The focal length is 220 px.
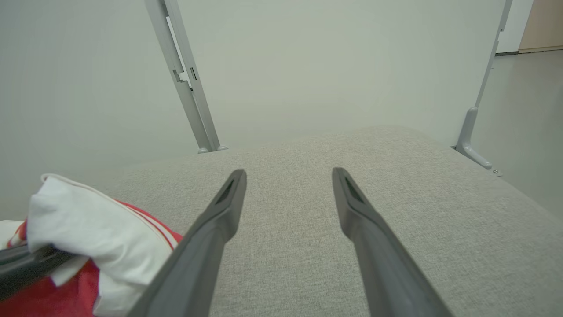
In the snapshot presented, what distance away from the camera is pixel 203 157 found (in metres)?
0.431

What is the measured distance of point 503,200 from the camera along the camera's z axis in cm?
24.1

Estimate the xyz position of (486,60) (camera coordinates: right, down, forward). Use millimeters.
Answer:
(671, -320, 681)

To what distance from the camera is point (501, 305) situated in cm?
15.7

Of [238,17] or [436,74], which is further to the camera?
[436,74]

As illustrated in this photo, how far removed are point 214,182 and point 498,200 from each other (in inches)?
14.58

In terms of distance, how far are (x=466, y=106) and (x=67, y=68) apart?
1.292 metres

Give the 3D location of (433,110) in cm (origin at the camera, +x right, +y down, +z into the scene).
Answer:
(54.0, -16.7, 75.8)

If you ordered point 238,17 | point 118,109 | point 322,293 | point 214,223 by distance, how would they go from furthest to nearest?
point 118,109 > point 238,17 > point 322,293 > point 214,223

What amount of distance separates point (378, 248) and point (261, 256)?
0.178 metres

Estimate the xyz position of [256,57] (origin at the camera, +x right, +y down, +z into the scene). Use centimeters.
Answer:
(-7.1, -29.0, 62.5)

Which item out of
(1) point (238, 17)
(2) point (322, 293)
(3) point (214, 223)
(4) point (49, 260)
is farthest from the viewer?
(1) point (238, 17)

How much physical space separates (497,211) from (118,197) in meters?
0.508

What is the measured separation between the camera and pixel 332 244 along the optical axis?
0.736 feet

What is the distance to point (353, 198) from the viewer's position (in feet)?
0.288

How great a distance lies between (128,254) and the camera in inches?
5.32

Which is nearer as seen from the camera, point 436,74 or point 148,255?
point 148,255

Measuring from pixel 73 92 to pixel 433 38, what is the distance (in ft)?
3.595

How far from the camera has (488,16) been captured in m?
0.617

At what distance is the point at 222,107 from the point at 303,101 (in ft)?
0.853

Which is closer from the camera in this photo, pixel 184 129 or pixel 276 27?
pixel 276 27

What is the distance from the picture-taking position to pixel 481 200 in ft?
0.816

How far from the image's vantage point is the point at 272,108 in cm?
70.6
